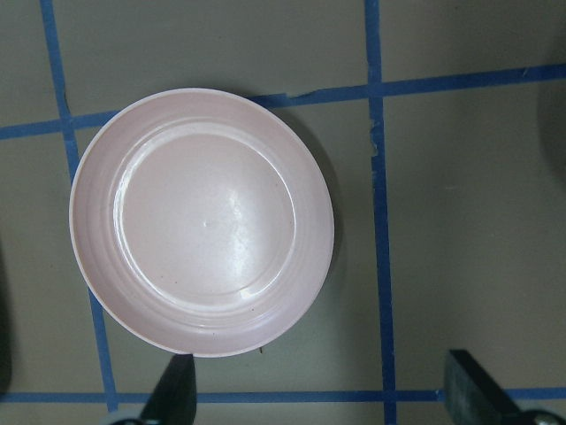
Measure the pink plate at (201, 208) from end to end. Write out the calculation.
Actual size ≈ 20.4 cm
Edges: (201, 88), (201, 356)
Size in pixels = 356 - 88 = 268 px
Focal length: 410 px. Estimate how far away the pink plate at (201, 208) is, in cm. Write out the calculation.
Distance = focal length · actual size / size in pixels = 410 · 20.4 / 268 = 31.2 cm
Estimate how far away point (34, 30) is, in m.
0.32
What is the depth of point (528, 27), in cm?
27.6
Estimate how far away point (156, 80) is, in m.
0.31
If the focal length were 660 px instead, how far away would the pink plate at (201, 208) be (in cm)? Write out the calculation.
Distance = focal length · actual size / size in pixels = 660 · 20.4 / 268 = 50.2 cm
